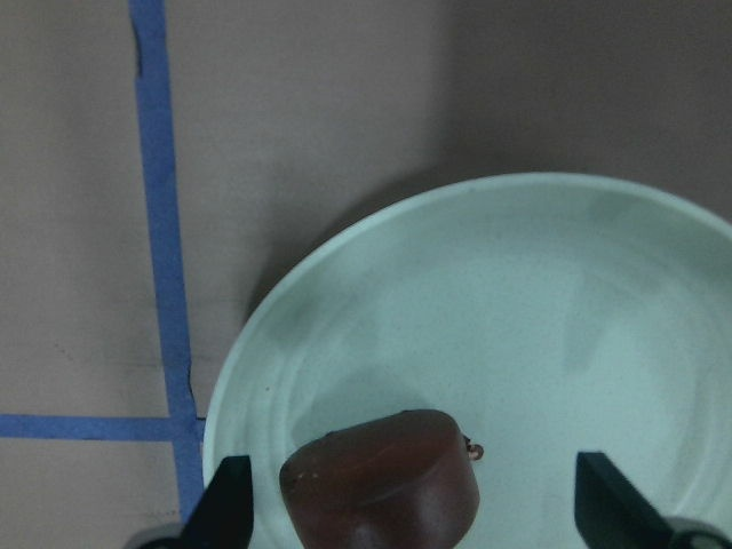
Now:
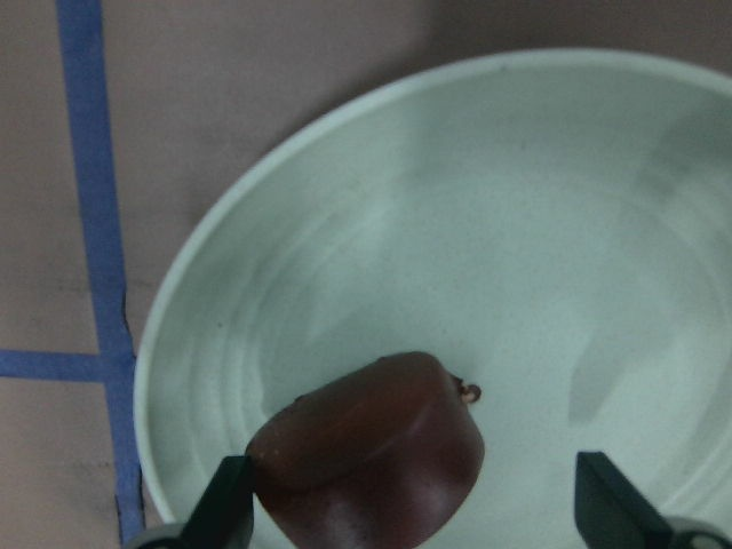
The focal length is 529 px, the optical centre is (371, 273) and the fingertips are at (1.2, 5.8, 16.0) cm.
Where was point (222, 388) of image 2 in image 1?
[270, 441]
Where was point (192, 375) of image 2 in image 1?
[246, 432]
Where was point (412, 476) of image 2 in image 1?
[429, 510]
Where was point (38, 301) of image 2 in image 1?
[121, 376]
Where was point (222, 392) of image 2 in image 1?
[270, 445]
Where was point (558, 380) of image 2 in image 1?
[549, 422]
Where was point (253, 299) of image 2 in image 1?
[293, 366]
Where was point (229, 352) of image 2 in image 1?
[275, 411]
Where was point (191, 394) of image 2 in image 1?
[246, 447]
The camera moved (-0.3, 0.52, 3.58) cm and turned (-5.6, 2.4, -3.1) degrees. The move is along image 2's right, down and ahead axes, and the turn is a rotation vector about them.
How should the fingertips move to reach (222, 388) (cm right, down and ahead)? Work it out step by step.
Same point in image 1: (270, 441)
Lens distortion: small
Without the rotation = (270, 441) rotated by (5.6, -2.4, 3.1) degrees = (242, 381)
Parallax in x = 242 - 222 = 20 px
Pixels from centre = 242 - 371 = -129 px
Depth = (focal length · move right - pixels from centre · move ahead) / parallax = (529 · (-0.3) - (-129) · 3.58) / 20 = (-158.7 - (-461.82)) / 20 = 303.12 / 20 = 15.2 cm
Right of the camera = (x - centre x) · depth / focal length = (222 - 371) · 15.2 / 529 = -4.3 cm
Down from the camera = (y - centre y) · depth / focal length = (388 - 273) · 15.2 / 529 = 3.3 cm
From the fingertips = (right, down, depth) - fingertips = (-4.3, 3.3, 15.2) - (1.2, 5.8, 16.0) = (-5.5, -2.5, -0.8) cm
Between the fingers? no
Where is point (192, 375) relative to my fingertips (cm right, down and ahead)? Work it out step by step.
Same point in image 1: (246, 432)
Lens distortion: small
Without the rotation = (246, 432) rotated by (5.6, -2.4, 3.1) degrees = (219, 371)
Parallax in x = 219 - 192 = 27 px
Pixels from centre = 219 - 371 = -152 px
Depth = (focal length · move right - pixels from centre · move ahead) / parallax = (529 · (-0.3) - (-152) · 3.58) / 27 = (-158.7 - (-544.16)) / 27 = 385.46 / 27 = 14.3 cm
Right of the camera = (x - centre x) · depth / focal length = (192 - 371) · 14.3 / 529 = -4.8 cm
Down from the camera = (y - centre y) · depth / focal length = (375 - 273) · 14.3 / 529 = 2.8 cm
From the fingertips = (right, down, depth) - fingertips = (-4.8, 2.8, 14.3) - (1.2, 5.8, 16.0) = (-6.0, -3.0, -1.7) cm
Between the fingers? no
